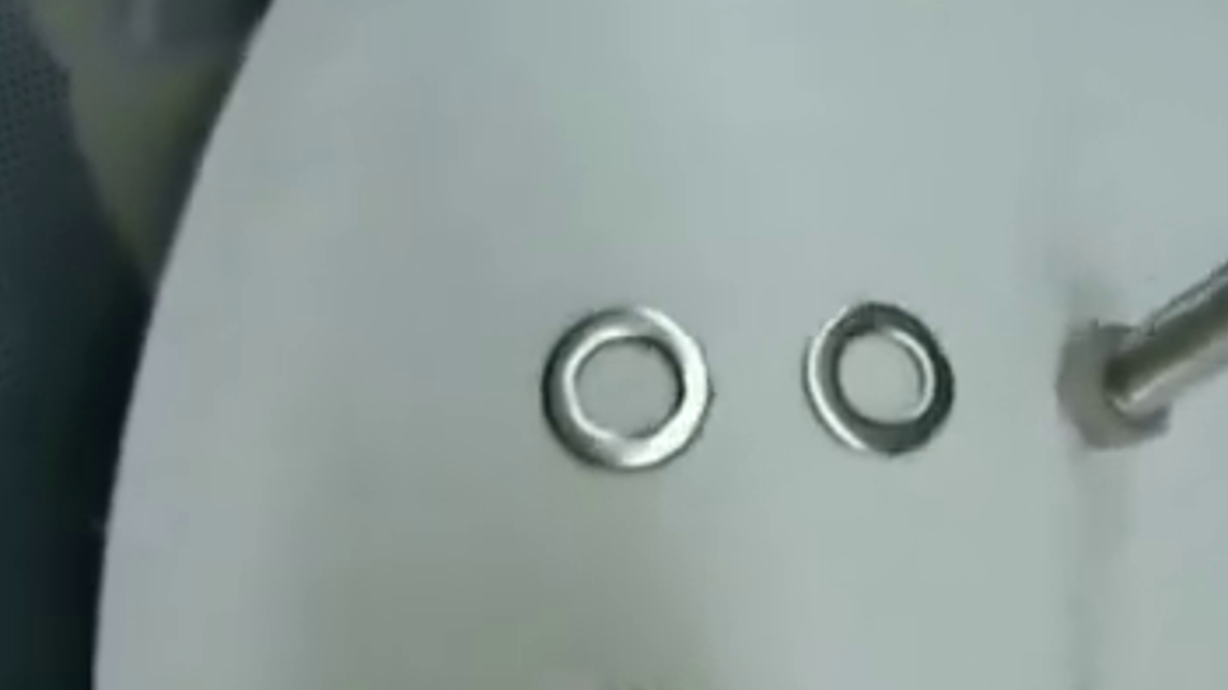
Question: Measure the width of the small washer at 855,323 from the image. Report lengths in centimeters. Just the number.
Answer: 3.5

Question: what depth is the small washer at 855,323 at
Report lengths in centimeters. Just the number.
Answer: 16.3

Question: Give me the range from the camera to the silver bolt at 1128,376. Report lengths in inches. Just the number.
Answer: 5.5

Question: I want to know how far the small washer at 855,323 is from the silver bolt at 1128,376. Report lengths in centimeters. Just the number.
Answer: 6.7

